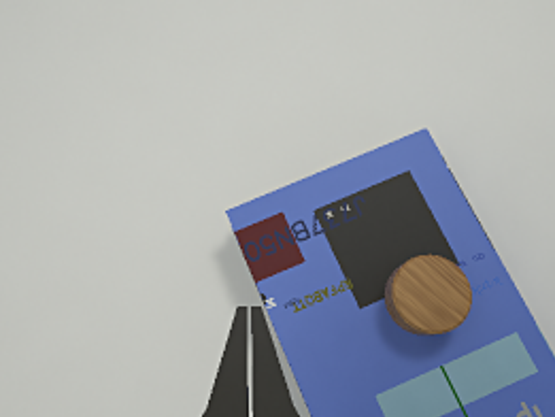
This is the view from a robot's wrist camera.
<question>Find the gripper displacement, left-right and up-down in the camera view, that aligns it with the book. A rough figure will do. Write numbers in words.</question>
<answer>seven centimetres to the right; eight centimetres down</answer>
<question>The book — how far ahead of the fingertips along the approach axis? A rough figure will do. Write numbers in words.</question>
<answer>ten centimetres</answer>
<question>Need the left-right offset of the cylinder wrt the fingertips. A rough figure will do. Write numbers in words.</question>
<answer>eight centimetres to the right</answer>
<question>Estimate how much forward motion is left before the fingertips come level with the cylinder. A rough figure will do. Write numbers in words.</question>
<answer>ten centimetres</answer>
